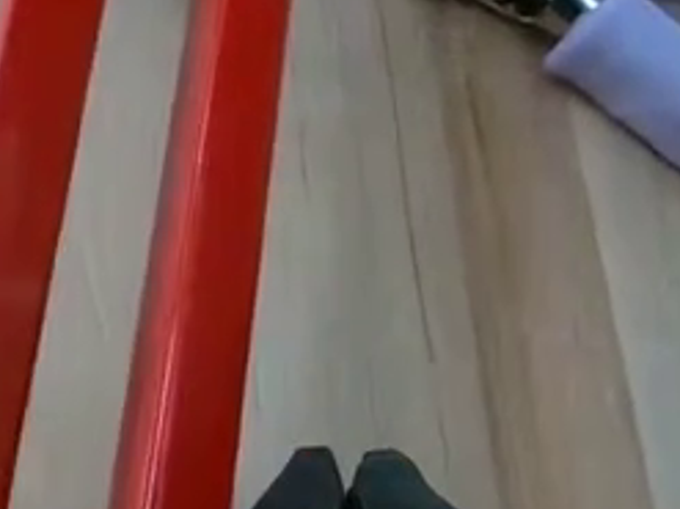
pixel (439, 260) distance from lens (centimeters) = 15.1
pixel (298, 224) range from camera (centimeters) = 14.3
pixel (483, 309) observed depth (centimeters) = 15.0
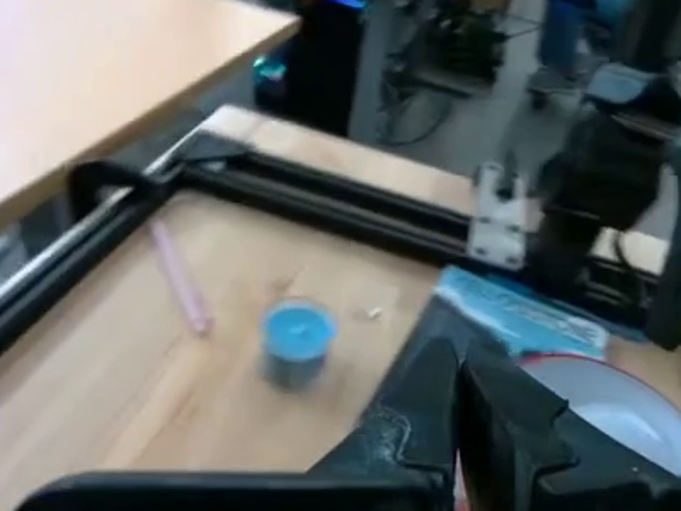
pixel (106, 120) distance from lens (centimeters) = 65.6
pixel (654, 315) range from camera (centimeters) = 21.1
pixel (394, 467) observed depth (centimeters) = 5.8
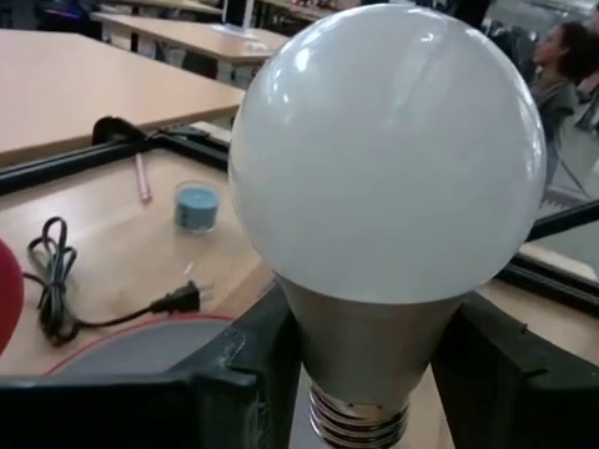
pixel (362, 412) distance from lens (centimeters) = 9.3
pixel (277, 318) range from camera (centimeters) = 8.0
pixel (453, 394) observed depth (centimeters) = 8.1
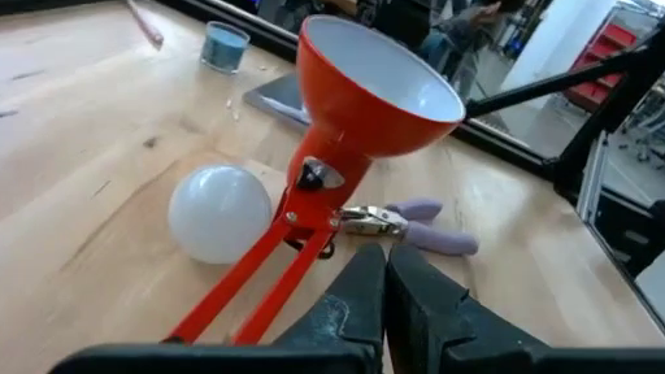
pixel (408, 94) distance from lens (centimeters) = 30.7
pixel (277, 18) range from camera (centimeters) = 211.2
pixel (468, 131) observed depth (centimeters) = 66.9
